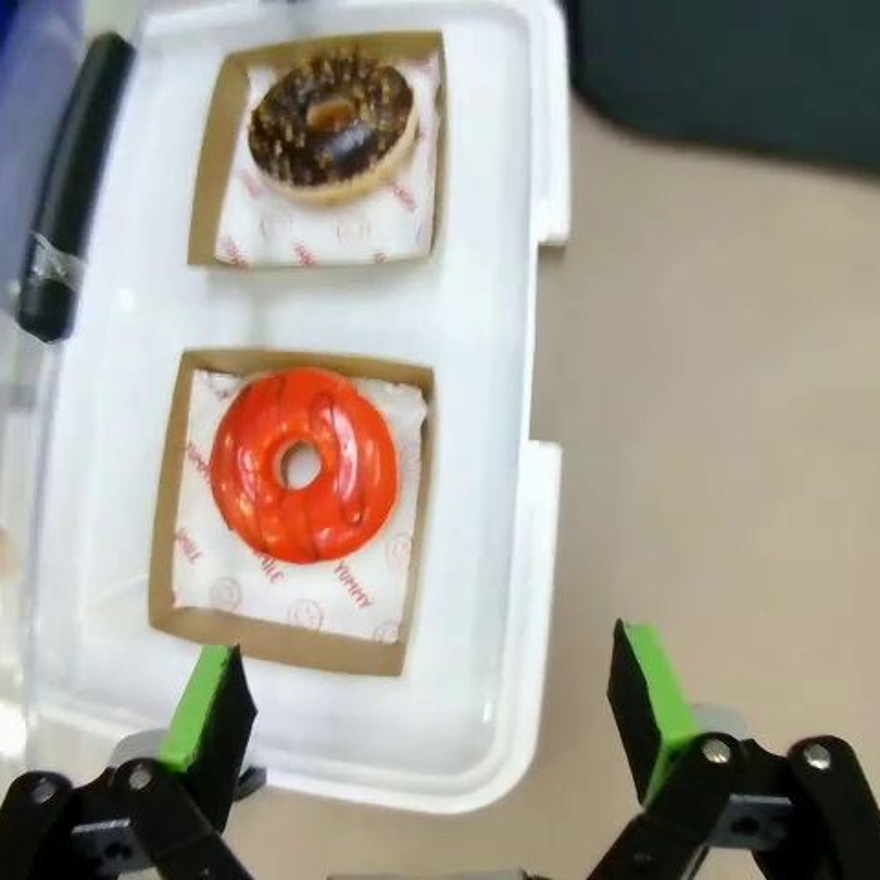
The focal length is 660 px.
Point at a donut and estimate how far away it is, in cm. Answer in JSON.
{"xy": [314, 523], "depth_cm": 29.9}
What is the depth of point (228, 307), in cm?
35.6
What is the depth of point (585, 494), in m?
0.311
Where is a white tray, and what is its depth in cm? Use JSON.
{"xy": [440, 737], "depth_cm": 30.8}
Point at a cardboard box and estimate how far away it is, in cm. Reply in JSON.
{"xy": [264, 640], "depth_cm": 31.5}
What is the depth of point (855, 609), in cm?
27.6
